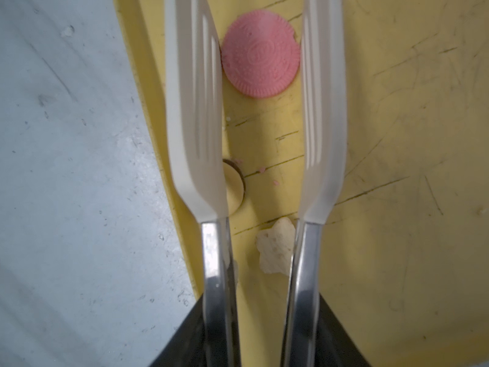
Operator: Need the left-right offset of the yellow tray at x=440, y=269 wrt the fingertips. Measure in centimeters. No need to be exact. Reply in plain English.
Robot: The arm's lateral step to align the jaws with the yellow tray at x=440, y=269 is 11 centimeters to the right.
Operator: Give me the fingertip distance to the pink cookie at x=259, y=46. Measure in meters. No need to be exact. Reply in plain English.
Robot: The distance from the fingertips to the pink cookie at x=259, y=46 is 0.12 meters.
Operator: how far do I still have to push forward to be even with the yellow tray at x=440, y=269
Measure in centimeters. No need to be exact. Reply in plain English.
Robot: The forward distance from the fingertips along the gripper's pointing direction to the yellow tray at x=440, y=269 is 3 centimeters.
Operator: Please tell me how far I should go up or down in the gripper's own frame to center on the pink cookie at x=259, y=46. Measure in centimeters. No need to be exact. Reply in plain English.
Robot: For the arm to point straight at the pink cookie at x=259, y=46, its up/down shift in the gripper's own frame is 10 centimeters up.
